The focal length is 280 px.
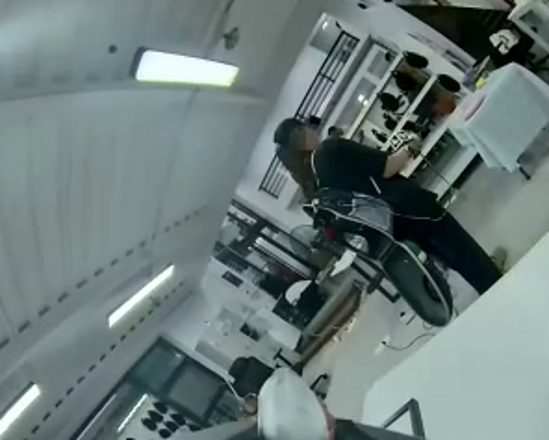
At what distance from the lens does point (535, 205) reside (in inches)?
48.88

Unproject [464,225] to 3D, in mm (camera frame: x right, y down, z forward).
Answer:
(1400, -15, 1824)

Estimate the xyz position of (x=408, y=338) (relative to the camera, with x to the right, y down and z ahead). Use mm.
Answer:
(936, 803, 1683)

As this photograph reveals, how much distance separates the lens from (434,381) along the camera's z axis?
38.5cm

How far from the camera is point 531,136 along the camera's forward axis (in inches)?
59.86

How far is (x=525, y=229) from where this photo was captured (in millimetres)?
1231

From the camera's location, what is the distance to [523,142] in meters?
1.535

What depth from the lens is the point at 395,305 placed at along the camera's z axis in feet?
6.868

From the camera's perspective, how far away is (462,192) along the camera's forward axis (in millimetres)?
2086

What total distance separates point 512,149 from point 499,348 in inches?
75.90

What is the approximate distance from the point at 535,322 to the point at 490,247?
1.522 metres

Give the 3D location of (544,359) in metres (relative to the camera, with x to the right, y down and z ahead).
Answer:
(0.337, 0.156, 0.225)

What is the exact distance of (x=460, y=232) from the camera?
3.511ft

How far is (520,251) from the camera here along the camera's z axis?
1189 millimetres
